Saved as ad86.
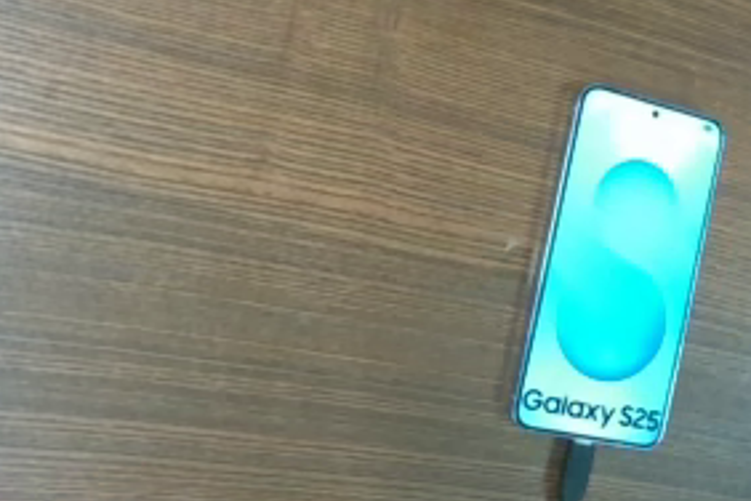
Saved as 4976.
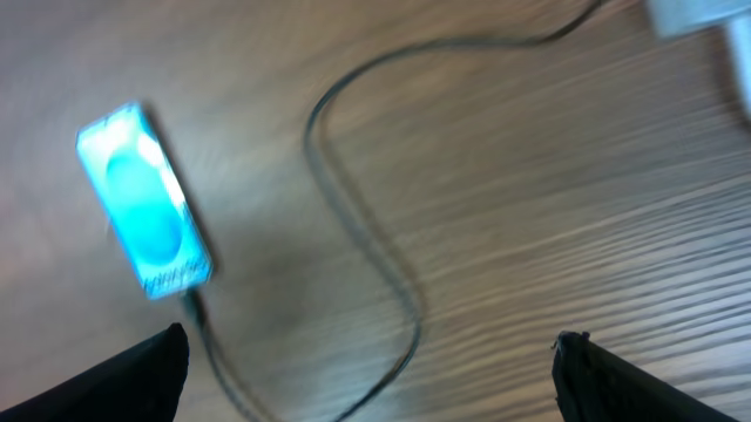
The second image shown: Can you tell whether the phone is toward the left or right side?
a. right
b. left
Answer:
b.
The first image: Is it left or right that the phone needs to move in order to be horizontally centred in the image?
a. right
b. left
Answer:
b.
